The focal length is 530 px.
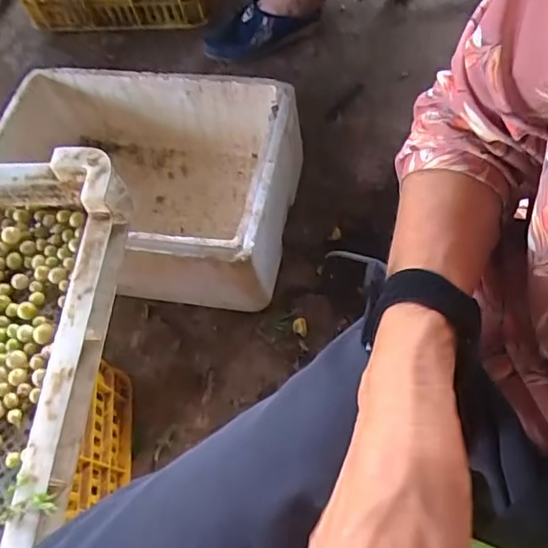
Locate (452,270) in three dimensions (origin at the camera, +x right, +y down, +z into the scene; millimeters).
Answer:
(88, -2, 257)

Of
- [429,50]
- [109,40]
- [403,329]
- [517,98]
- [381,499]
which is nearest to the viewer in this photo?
[381,499]

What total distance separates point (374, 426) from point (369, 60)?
41.54 inches

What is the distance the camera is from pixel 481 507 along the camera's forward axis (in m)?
0.32

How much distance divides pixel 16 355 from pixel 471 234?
389 millimetres

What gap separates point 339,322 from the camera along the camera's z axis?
0.82 meters

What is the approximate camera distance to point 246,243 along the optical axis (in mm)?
691

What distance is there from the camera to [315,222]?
0.90 meters

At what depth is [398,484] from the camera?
194mm

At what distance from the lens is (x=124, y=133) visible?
103.9 centimetres

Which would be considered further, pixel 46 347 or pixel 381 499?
pixel 46 347

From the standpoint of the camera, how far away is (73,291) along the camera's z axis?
458 millimetres

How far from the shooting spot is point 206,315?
2.795 feet

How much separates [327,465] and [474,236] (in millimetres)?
150

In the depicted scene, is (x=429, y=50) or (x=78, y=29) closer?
(x=429, y=50)

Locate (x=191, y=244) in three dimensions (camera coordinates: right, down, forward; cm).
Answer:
(-10.7, -3.8, 69.5)

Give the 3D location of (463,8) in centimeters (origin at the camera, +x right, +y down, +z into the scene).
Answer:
(41.3, -57.8, 114.2)

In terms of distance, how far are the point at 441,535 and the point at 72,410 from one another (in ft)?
1.12

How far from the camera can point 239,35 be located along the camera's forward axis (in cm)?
125.0

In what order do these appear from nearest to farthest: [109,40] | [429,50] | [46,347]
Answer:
[46,347] → [429,50] → [109,40]

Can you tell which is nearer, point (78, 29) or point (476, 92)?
point (476, 92)

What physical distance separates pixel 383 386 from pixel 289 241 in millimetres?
688

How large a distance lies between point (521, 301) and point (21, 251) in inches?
17.51
